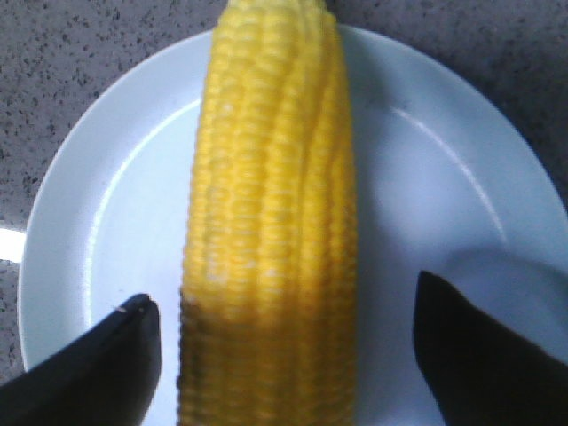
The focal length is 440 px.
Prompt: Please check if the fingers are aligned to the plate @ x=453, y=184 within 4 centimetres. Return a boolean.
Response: False

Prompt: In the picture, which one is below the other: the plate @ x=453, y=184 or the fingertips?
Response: The fingertips

